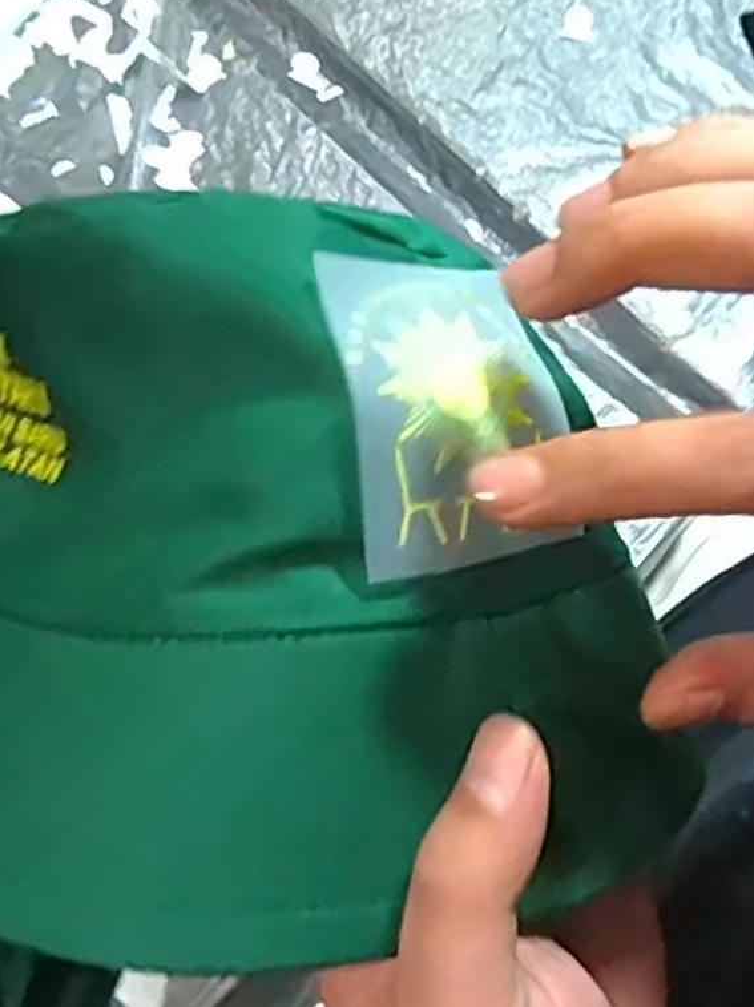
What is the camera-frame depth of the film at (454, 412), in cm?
20.5
